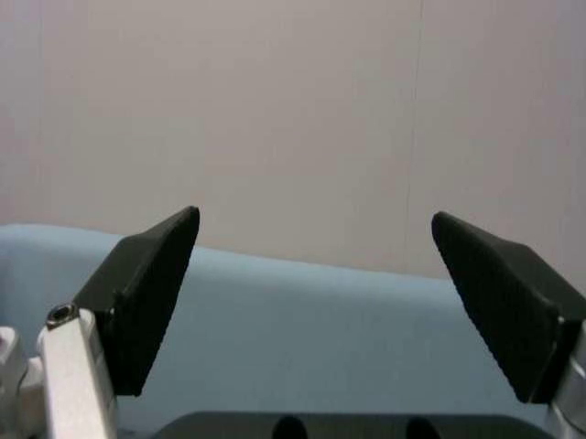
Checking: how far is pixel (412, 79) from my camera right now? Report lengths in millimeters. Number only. 759
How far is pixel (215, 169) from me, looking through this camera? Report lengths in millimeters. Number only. 851
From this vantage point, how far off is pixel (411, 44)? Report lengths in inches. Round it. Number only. 30
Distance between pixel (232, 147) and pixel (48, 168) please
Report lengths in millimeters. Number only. 612
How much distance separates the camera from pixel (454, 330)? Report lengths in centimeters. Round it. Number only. 31
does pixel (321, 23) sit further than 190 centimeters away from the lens nope
